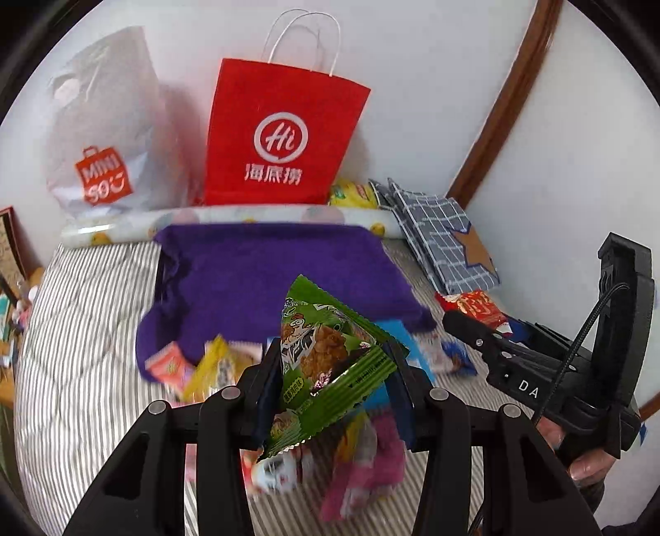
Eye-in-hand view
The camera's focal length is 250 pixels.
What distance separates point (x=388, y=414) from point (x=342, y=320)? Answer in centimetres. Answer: About 15.7 centimetres, straight-line.
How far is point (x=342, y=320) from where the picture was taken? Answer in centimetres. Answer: I'd estimate 10.8 centimetres.
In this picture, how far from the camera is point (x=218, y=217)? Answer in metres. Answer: Point (x=218, y=217) sits about 0.335 metres away.
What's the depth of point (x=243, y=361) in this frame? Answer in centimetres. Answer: Depth: 19.6 centimetres.
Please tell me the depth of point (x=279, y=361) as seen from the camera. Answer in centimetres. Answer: I'd estimate 9.6 centimetres.
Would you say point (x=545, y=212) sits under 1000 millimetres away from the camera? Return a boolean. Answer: true
